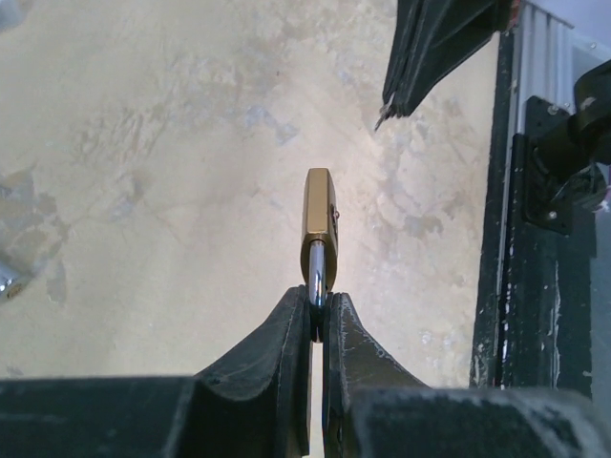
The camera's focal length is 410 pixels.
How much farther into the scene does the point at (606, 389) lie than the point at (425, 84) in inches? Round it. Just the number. 7
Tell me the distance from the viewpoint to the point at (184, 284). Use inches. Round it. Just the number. 14
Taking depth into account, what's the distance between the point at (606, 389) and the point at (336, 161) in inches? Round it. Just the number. 15
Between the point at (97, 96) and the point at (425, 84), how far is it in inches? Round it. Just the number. 12
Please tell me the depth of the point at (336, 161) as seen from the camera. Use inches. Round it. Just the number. 17
